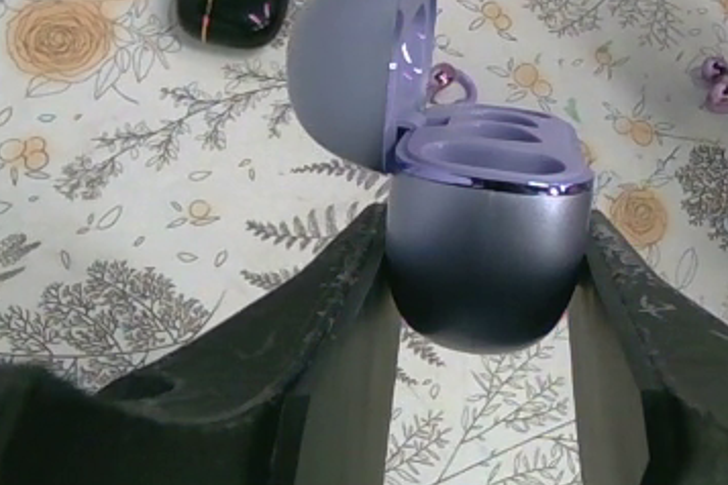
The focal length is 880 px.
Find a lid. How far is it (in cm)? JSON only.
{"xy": [361, 41], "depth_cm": 10.9}
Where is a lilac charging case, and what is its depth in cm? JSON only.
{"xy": [488, 170], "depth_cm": 11.0}
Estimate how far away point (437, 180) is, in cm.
10.8
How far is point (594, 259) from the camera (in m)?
0.116
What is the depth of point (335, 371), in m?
0.089
